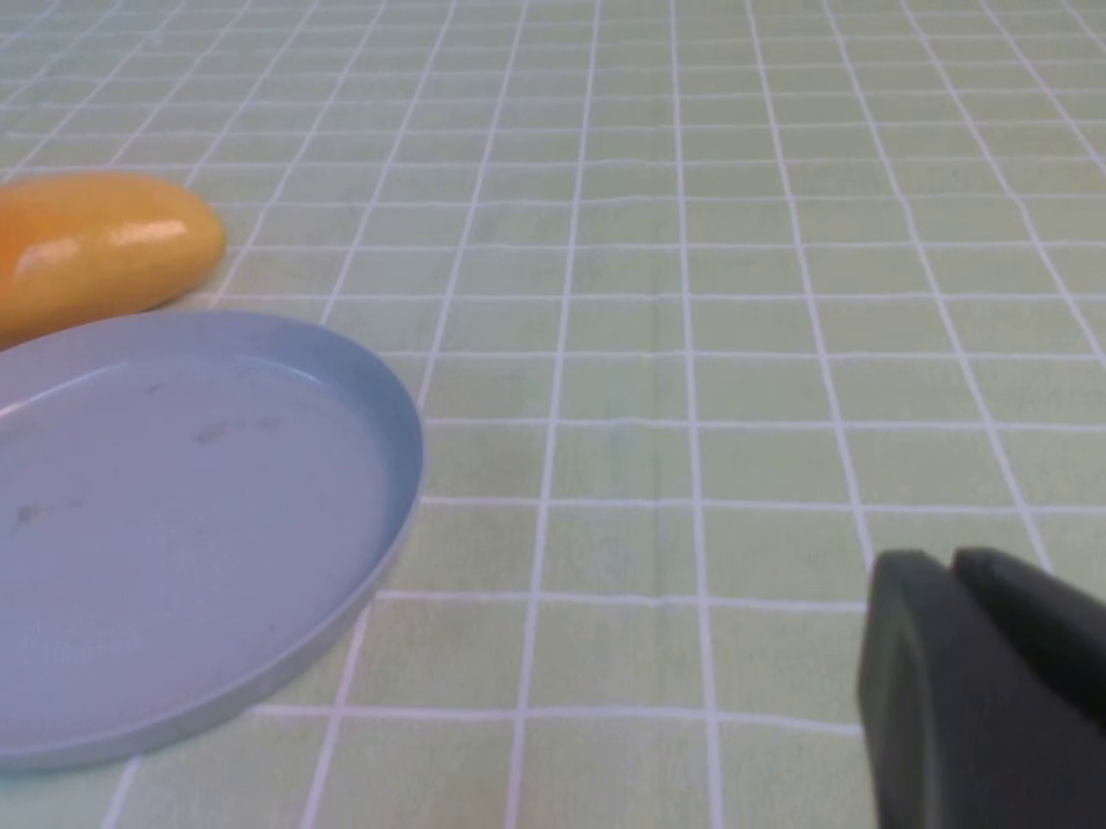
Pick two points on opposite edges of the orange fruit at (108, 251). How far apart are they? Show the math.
Actual span ~ 6.1 cm
Endpoints: (99, 174), (116, 314)
Span in pixels = sqrt((116 - 99)**2 + (314 - 174)**2) = 141 px
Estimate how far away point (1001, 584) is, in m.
0.10
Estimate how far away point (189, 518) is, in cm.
34.3
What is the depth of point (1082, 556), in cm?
32.4
